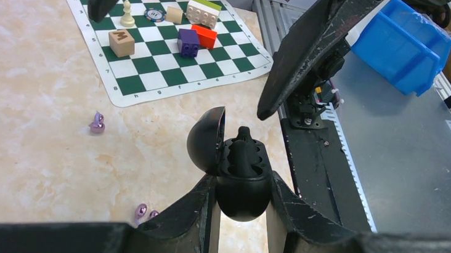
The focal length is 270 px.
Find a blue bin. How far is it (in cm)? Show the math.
Position in the image: (402, 45)
Edges: (370, 22), (438, 72)
Apparent size = √((438 - 370)² + (72 - 22)²) = 84 px
Real size ≈ 19.0 cm
Distance from the camera = focal length · real size / apparent size = 270 · 19.0 / 84 = 61.1 cm
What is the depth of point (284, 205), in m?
0.101
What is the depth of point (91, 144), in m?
0.357
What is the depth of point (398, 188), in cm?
49.3
